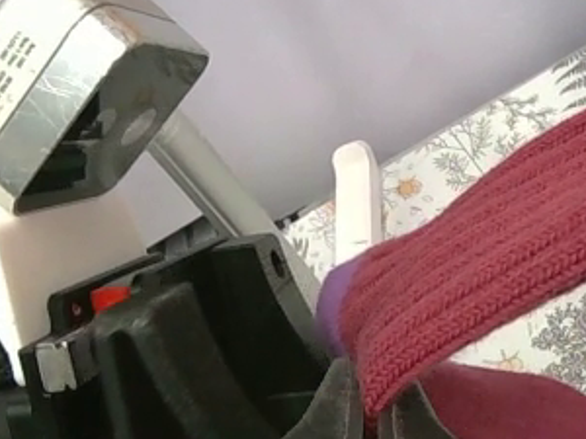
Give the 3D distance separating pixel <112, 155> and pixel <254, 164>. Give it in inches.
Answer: 18.1
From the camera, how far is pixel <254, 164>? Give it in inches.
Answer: 24.9
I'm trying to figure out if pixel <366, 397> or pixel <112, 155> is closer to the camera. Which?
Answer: pixel <366, 397>
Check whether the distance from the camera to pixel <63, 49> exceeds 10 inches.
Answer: no
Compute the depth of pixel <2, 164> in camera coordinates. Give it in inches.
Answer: 6.0
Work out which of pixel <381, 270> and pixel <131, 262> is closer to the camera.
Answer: pixel <381, 270>
